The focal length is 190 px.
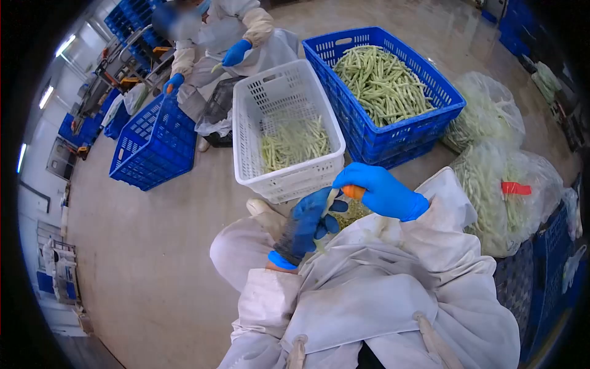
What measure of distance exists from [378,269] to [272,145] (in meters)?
0.827

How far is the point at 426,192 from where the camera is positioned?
0.409 meters

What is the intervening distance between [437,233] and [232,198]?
3.200ft

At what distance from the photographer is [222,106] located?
1.110 m

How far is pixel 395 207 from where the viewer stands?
27.1cm

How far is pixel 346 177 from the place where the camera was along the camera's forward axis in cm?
30.2

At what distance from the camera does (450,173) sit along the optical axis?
15.06 inches

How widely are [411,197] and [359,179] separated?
0.088 m

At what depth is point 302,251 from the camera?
12.98 inches

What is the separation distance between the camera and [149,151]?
2.820 ft

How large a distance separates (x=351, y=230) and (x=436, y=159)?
2.387 ft

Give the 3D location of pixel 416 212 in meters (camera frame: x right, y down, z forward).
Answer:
(0.167, 0.028, 0.255)

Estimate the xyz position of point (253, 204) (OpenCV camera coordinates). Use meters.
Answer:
(-0.261, 0.047, 0.895)

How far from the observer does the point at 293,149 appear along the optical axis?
100.1cm

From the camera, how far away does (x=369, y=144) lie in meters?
0.613

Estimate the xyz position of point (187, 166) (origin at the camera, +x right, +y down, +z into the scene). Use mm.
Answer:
(-851, -201, 1135)

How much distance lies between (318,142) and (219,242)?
70.0 centimetres
